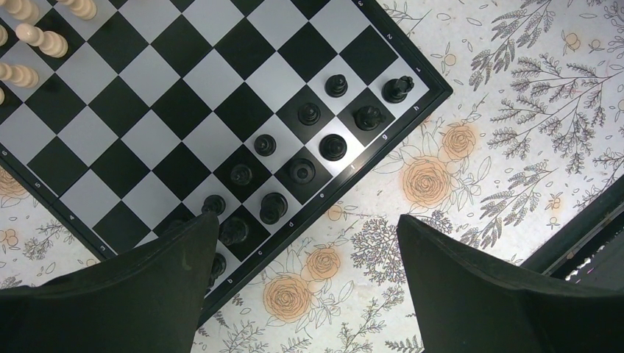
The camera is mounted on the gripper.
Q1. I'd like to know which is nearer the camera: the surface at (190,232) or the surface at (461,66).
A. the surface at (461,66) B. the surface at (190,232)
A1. B. the surface at (190,232)

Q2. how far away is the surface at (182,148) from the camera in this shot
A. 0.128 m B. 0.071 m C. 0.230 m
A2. C. 0.230 m

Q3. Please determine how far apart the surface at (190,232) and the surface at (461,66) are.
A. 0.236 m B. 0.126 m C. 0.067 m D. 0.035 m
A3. A. 0.236 m

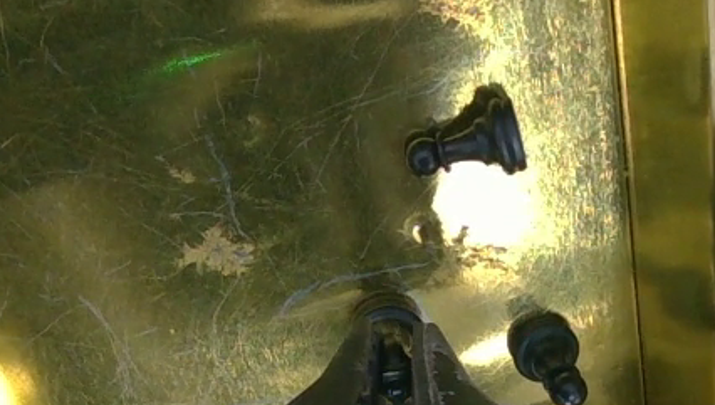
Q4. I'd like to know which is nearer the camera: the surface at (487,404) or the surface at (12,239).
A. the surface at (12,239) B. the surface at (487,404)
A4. B. the surface at (487,404)

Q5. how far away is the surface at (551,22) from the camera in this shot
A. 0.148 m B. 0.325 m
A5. A. 0.148 m

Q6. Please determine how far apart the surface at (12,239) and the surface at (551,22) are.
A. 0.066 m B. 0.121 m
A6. B. 0.121 m

